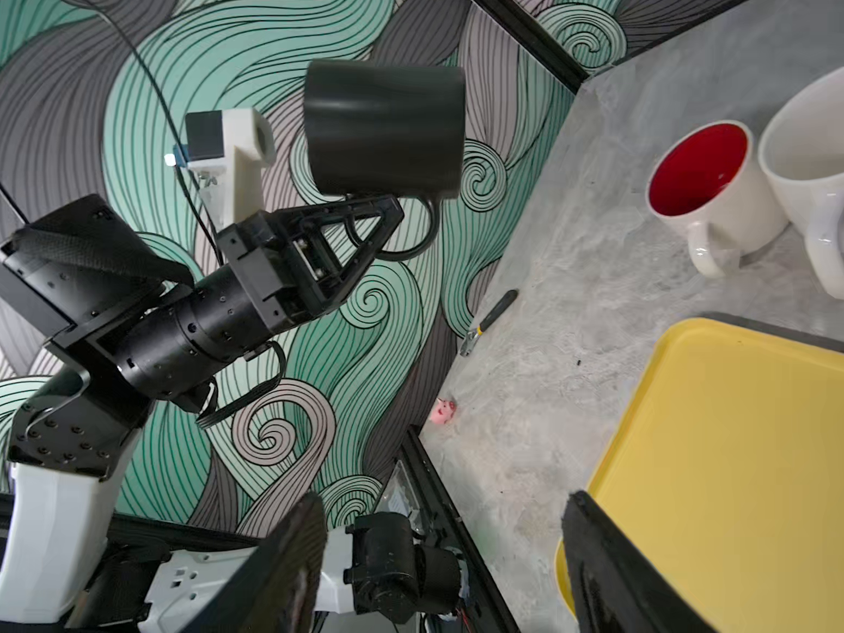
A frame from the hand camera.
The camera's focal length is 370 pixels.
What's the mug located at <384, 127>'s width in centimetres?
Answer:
9.8 cm
